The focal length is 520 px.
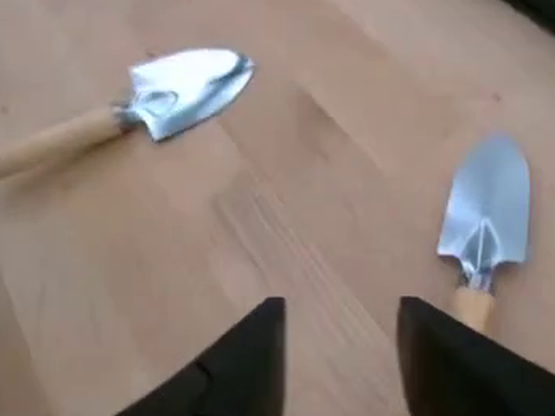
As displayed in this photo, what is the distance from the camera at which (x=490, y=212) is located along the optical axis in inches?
8.46

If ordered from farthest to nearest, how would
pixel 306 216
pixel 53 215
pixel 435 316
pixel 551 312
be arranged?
pixel 53 215
pixel 306 216
pixel 551 312
pixel 435 316

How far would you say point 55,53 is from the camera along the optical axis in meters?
0.347

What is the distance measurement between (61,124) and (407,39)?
0.634 ft

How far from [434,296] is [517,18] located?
0.509 ft

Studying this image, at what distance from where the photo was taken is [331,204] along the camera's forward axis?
0.795 feet

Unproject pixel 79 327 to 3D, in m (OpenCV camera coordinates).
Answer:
(-0.095, 0.057, 0.247)

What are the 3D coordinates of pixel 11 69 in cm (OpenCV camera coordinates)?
(-17.8, -9.2, 35.1)

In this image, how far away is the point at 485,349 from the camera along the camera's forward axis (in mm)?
77

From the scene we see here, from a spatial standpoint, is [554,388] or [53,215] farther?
[53,215]

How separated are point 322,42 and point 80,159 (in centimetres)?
15.1

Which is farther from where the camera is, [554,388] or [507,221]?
[507,221]

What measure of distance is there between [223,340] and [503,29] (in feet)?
0.803

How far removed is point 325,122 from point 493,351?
19.9 cm

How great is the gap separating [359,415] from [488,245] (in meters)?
0.085

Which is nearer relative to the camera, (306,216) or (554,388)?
(554,388)

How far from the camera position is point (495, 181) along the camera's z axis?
22.2 cm

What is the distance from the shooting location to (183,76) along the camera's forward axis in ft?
0.968

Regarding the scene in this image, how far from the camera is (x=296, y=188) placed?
25.1 cm

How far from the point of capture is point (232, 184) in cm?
26.2

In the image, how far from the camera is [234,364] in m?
0.073

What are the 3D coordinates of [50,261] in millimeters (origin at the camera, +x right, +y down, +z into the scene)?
(-118, 28, 269)

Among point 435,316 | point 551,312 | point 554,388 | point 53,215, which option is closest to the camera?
point 554,388
